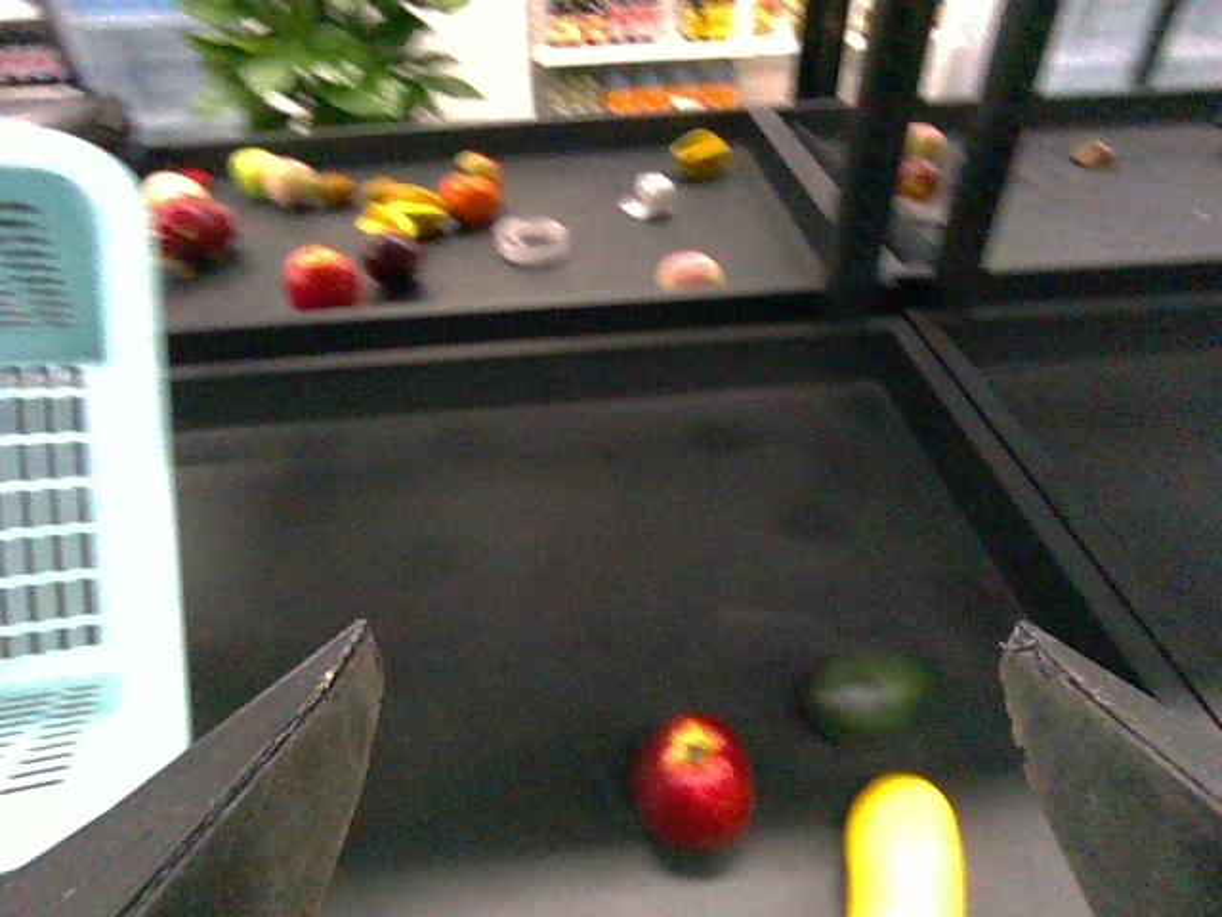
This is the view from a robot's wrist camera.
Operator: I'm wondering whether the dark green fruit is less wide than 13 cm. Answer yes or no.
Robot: Yes
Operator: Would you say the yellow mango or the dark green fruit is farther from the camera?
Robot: The dark green fruit
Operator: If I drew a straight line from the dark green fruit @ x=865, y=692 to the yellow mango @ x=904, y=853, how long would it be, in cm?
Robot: ~10.2 cm
